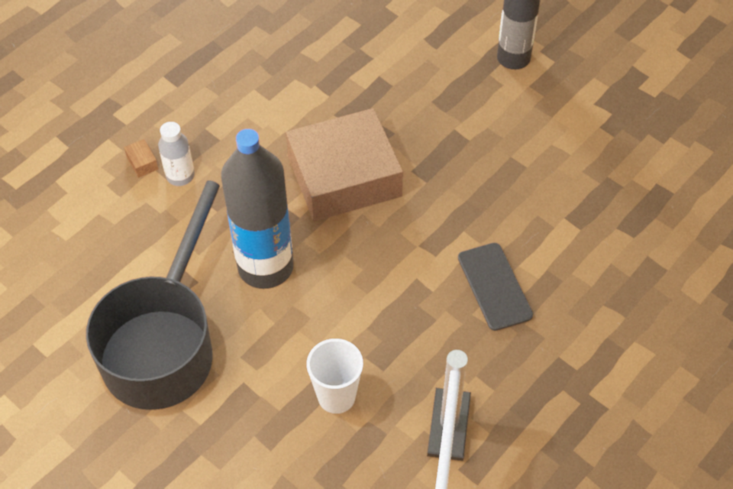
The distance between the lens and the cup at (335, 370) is 1.67 m.
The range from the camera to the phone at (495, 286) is 1.77 m.
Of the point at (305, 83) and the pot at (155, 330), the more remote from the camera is the point at (305, 83).
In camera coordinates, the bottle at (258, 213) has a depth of 1.62 m.
